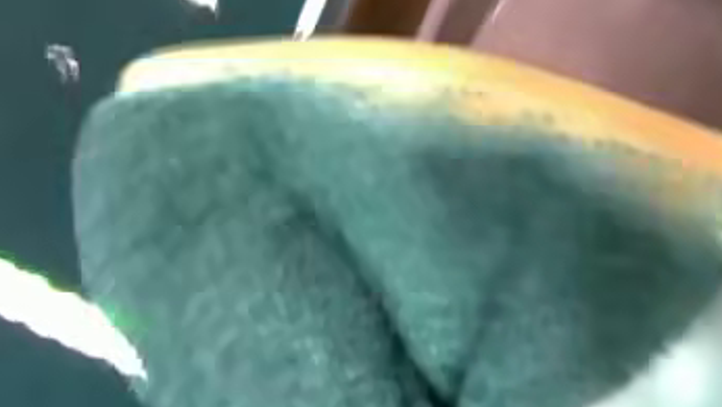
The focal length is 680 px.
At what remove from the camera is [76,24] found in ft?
0.639

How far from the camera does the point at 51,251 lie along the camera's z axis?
21.3cm

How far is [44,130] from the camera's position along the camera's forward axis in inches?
8.01

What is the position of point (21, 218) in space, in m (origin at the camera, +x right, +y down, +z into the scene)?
(-0.097, 0.005, 0.211)

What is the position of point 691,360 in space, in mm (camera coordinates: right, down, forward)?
(102, 48, 195)

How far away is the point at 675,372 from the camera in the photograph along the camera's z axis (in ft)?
0.645

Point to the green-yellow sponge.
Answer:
(407, 289)

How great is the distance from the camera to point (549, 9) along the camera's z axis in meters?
0.179

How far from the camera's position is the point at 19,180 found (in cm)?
20.8

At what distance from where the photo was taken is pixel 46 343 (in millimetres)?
221

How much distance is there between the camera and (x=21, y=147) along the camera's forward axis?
0.206 m
